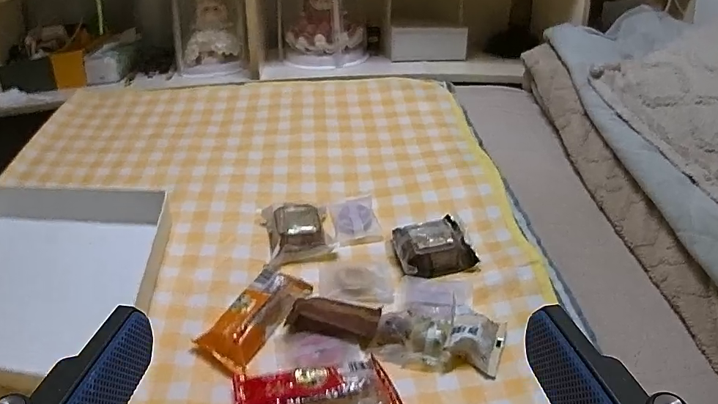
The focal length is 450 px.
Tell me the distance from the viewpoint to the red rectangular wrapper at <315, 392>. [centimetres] ~33.0 centimetres
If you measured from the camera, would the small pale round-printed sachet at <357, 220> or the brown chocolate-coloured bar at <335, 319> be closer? the brown chocolate-coloured bar
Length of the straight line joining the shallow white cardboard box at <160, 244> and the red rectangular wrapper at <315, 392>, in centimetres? ~25.9 centimetres
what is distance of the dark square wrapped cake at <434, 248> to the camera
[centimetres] ~47.5 centimetres
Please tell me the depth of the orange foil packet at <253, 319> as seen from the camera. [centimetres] ~40.2 centimetres
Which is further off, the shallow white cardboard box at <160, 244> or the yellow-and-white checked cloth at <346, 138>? the yellow-and-white checked cloth
